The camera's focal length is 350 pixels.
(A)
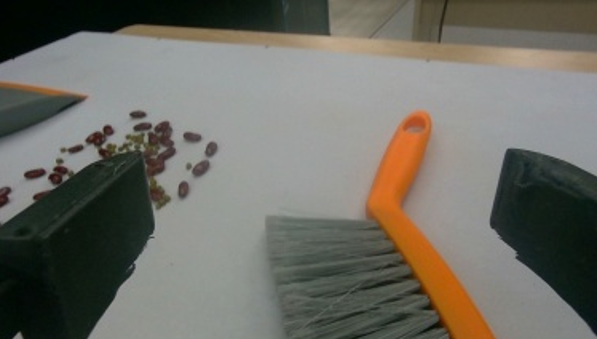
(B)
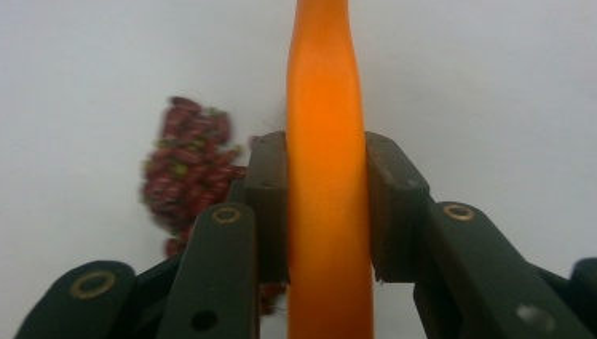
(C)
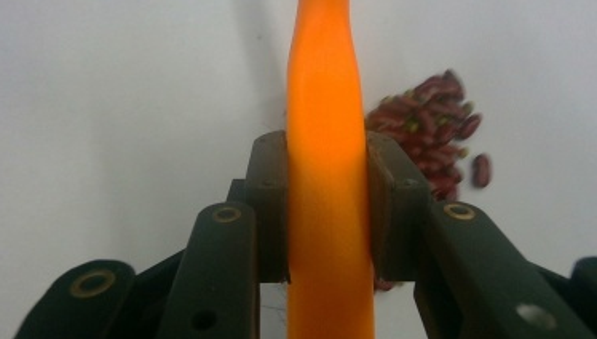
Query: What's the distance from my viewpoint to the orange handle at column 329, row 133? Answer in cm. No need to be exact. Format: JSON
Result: {"estimate_cm": 9}
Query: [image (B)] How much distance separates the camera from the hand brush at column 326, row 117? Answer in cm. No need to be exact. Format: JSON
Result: {"estimate_cm": 8}
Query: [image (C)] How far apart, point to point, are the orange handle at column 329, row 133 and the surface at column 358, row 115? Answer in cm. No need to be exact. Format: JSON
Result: {"estimate_cm": 1}
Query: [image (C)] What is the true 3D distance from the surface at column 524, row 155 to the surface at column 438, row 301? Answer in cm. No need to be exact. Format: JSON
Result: {"estimate_cm": 13}
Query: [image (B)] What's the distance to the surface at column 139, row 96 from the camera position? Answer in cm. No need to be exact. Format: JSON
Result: {"estimate_cm": 17}
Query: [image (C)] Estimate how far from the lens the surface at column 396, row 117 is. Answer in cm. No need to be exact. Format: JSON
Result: {"estimate_cm": 16}
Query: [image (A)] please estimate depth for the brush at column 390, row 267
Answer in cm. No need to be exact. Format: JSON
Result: {"estimate_cm": 16}
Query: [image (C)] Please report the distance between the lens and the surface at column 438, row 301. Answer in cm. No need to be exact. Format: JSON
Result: {"estimate_cm": 7}
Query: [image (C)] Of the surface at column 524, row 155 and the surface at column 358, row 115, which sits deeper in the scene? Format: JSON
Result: {"estimate": "surface at column 524, row 155"}
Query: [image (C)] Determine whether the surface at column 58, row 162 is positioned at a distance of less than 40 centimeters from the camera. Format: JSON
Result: {"estimate": true}
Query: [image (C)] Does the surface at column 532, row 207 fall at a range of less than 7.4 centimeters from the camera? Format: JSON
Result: {"estimate": false}
